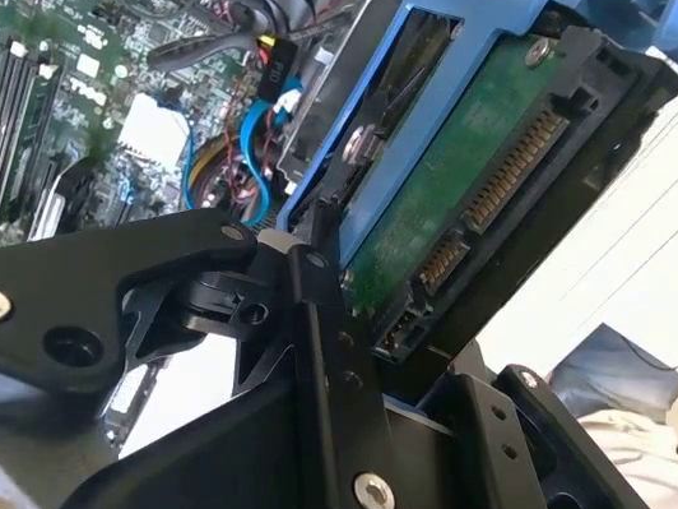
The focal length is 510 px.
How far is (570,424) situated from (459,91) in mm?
78

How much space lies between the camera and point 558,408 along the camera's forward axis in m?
0.110

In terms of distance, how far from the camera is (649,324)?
629mm

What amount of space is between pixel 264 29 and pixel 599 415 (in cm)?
93.1

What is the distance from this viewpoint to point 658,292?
0.591 meters

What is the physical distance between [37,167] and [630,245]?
0.507 m

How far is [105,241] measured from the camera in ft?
0.284

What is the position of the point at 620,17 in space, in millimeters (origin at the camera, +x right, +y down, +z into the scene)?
(52, -44, 94)

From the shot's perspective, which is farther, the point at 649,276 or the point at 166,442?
the point at 649,276

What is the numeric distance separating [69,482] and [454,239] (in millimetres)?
77

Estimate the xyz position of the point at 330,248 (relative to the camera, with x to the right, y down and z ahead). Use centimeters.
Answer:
(-0.2, -0.2, 13.7)

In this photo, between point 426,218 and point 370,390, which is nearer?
point 370,390

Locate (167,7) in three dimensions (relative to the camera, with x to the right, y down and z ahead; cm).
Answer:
(-11.7, -16.9, 34.8)

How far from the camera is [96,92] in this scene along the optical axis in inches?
14.75

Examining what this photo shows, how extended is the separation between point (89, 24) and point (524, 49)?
0.347 meters

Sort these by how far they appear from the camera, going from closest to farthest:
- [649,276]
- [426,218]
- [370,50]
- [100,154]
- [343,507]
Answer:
[343,507], [426,218], [370,50], [100,154], [649,276]

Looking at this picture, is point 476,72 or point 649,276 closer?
point 476,72

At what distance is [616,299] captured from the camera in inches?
19.01

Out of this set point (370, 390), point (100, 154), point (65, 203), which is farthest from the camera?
point (100, 154)

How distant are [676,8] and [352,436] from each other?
3.17 inches

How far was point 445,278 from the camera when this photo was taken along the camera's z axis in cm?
10.4

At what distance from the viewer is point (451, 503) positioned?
81 millimetres

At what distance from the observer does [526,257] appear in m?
0.097
